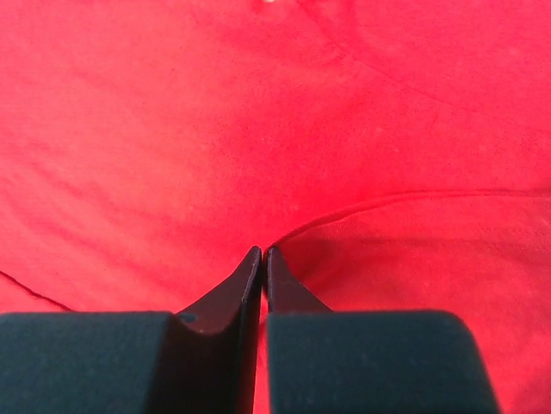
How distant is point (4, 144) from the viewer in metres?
0.27

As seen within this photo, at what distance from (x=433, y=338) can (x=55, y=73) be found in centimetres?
28.7

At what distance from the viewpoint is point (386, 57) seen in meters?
0.15

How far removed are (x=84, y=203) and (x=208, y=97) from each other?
129 mm

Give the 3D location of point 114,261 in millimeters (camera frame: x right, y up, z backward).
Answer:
(-116, -38, -239)

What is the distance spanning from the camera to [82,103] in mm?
229

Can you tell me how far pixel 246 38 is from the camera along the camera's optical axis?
17.2cm

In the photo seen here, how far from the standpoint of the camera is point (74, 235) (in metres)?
0.25

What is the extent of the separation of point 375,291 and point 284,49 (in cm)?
12.6

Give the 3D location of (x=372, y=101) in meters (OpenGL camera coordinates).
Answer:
(0.043, 0.048, -0.152)

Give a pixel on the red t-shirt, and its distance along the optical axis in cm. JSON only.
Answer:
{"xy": [216, 120], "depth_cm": 18.7}

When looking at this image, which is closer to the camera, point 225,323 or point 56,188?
point 225,323

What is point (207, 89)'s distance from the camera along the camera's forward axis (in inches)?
7.33

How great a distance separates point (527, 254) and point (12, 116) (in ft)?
1.14

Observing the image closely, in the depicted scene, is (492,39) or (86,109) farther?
(86,109)

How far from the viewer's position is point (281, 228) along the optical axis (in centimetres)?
17.9

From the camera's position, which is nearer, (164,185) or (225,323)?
(225,323)

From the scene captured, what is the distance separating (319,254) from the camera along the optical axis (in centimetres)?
17.2
